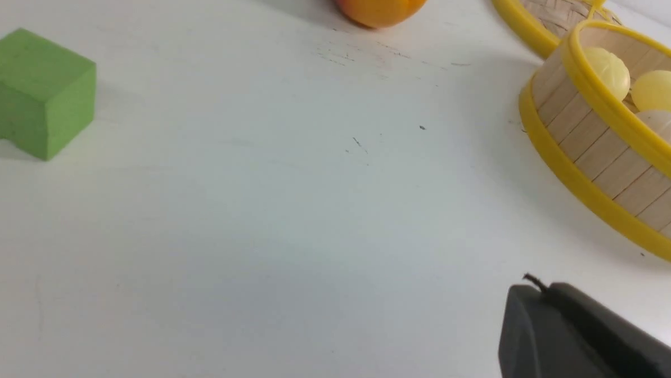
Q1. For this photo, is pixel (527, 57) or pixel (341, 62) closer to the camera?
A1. pixel (341, 62)

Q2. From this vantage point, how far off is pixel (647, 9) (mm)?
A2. roughly 807 mm

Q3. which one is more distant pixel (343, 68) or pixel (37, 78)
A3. pixel (343, 68)

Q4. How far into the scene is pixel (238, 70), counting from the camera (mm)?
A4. roughly 317 mm

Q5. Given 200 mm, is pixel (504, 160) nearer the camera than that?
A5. no

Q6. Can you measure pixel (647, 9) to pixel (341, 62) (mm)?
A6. roughly 688 mm

